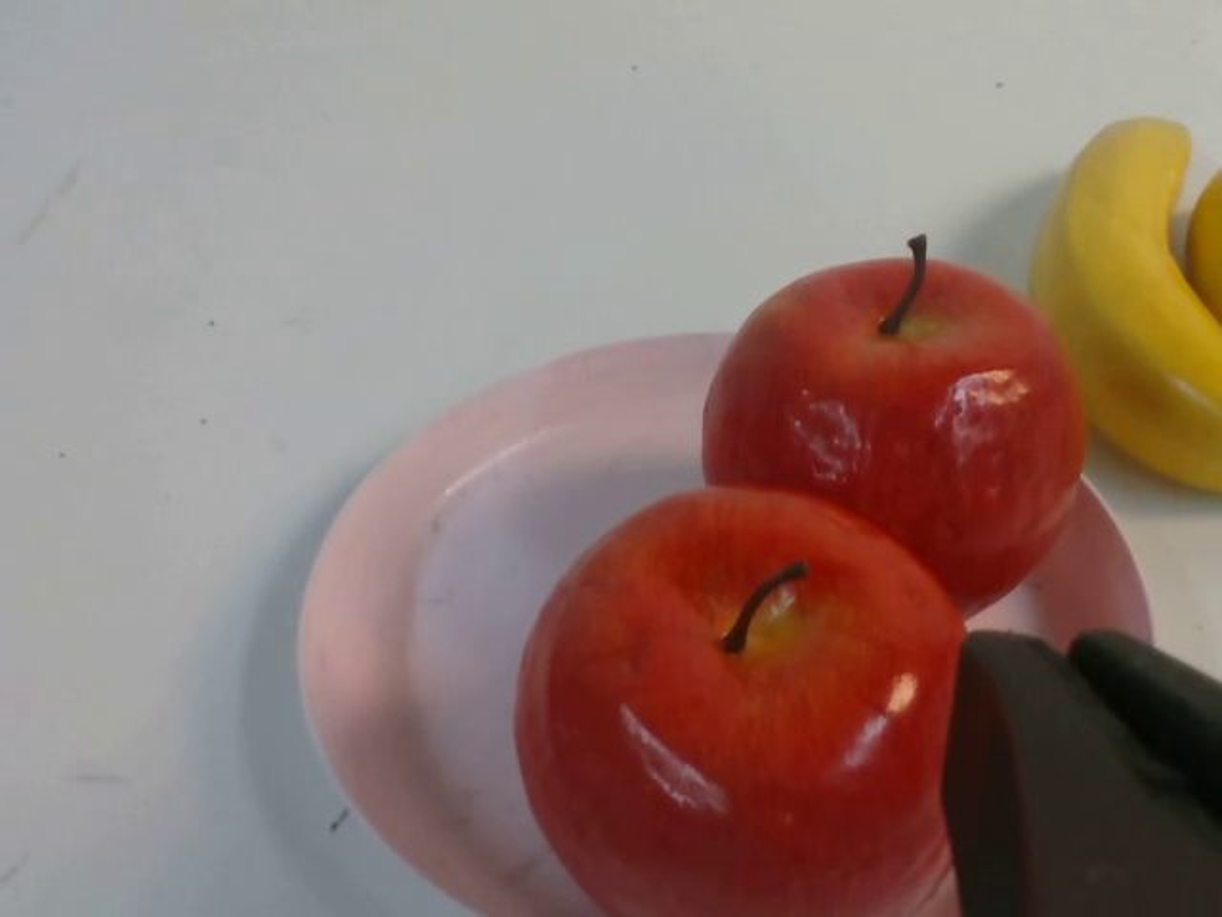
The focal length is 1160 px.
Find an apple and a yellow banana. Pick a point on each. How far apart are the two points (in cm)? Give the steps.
Apple: pixel (902, 390), depth: about 21.9 cm
Yellow banana: pixel (1138, 333), depth: about 29.2 cm
Offset in the image plane: about 8.0 cm
Depth offset = 29.2 - 21.9 = 7.3 cm
Straight-line distance = sqrt(offset in the image plane^2 + depth offset^2) = sqrt(8.0^2 + 7.3^2) = 10.8 cm
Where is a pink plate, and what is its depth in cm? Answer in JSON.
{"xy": [443, 554], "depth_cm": 29.4}
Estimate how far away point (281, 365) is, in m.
0.36
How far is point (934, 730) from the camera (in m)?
0.17
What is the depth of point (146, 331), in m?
0.38
